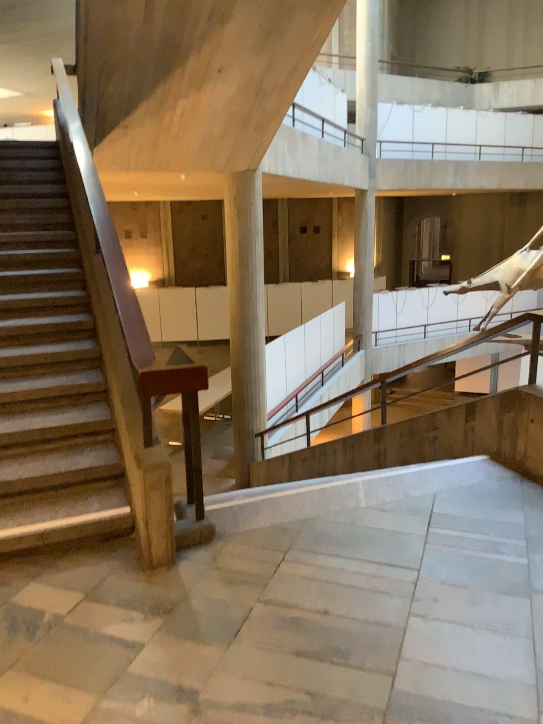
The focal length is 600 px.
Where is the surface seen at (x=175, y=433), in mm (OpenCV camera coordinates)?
(-572, 474, 3623)

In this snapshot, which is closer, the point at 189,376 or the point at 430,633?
the point at 430,633

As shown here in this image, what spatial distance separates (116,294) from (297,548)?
67.1 inches

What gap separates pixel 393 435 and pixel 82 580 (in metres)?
2.89

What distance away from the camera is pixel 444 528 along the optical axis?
3.01 meters

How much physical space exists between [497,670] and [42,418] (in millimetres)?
2740

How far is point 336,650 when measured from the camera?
219 cm

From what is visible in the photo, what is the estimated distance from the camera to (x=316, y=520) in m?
3.15

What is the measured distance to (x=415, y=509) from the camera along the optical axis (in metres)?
3.24

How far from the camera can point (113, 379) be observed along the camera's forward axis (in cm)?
328

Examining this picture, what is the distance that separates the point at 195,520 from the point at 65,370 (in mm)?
1477

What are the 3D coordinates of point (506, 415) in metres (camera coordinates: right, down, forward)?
(1.47, 0.39, 3.76)

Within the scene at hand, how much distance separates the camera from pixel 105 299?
343cm

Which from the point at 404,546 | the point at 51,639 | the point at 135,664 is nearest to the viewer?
the point at 135,664

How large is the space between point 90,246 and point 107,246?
103mm

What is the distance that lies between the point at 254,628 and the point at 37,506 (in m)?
1.42

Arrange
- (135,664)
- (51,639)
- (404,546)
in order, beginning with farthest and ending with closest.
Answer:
1. (404,546)
2. (51,639)
3. (135,664)

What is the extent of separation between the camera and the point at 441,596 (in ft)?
8.09

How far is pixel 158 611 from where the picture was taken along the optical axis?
2455 mm

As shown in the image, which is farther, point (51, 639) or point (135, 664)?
point (51, 639)

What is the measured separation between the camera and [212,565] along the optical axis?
2.76 metres

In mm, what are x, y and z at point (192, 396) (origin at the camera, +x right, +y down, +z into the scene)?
(-357, 192, 2750)
